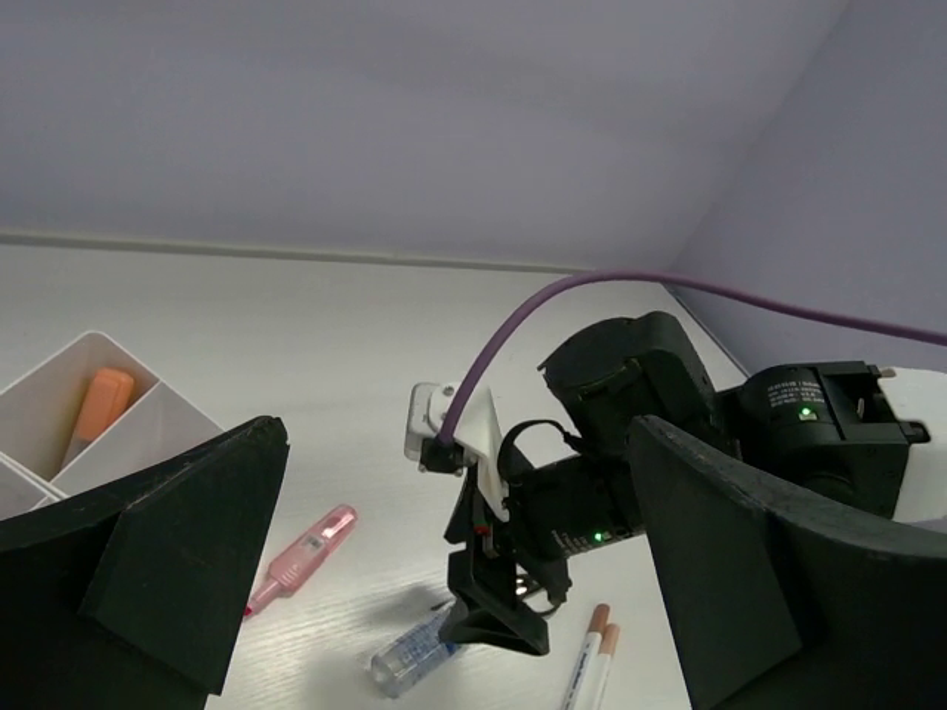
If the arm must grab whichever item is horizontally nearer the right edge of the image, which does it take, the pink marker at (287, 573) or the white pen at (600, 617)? The white pen.
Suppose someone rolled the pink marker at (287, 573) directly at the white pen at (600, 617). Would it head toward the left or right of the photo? Right.
